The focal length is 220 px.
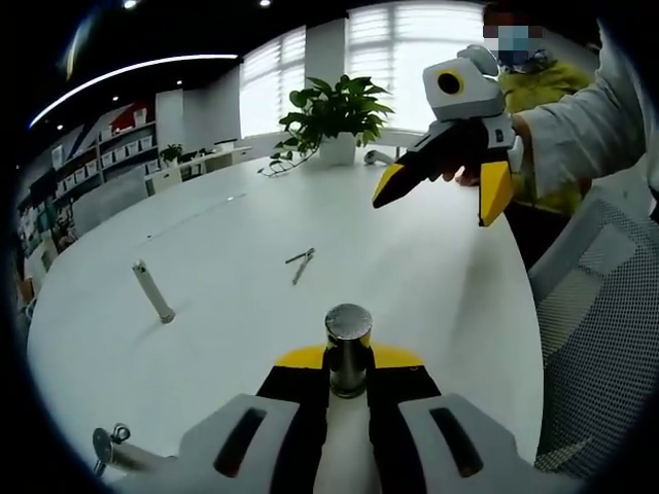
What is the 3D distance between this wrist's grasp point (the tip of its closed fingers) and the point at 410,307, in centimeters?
8.1

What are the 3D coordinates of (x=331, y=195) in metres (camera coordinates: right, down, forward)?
(-0.028, -0.118, 0.448)

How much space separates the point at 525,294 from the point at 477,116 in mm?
193

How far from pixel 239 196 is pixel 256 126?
353.2cm

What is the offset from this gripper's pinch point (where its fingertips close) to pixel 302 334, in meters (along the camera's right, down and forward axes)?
(-0.035, 0.005, 0.038)

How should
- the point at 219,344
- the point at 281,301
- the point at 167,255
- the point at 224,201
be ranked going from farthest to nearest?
the point at 224,201 > the point at 167,255 > the point at 281,301 > the point at 219,344

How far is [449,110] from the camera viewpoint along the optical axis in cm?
16.8

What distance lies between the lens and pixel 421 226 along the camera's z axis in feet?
1.03

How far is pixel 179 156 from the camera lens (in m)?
2.21

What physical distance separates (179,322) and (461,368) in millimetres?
236

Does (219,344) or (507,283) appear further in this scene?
(507,283)

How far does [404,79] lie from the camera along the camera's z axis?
5.638 ft

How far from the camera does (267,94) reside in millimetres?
2698

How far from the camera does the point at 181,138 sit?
3367 mm

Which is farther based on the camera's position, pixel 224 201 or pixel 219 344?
pixel 224 201

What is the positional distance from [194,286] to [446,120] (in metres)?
0.33

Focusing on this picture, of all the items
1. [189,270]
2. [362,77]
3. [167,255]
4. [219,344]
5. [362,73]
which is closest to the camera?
[219,344]

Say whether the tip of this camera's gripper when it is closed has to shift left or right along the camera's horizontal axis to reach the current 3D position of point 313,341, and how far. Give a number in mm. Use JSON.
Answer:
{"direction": "left", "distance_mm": 26}

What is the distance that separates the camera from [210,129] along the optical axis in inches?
144.28

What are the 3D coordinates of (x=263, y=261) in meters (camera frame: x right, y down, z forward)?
(-0.092, 0.012, 0.236)

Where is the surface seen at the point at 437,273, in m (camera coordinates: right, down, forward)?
(0.099, 0.024, 0.216)

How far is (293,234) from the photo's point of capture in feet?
0.96

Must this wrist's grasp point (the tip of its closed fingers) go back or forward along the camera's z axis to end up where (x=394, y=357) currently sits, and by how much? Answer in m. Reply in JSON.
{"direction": "back", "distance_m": 0.025}

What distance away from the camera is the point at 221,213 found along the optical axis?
0.38 metres

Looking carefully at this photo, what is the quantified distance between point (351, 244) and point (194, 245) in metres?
0.23

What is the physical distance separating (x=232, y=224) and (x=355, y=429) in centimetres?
33.8

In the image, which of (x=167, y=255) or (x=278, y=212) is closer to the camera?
(x=167, y=255)
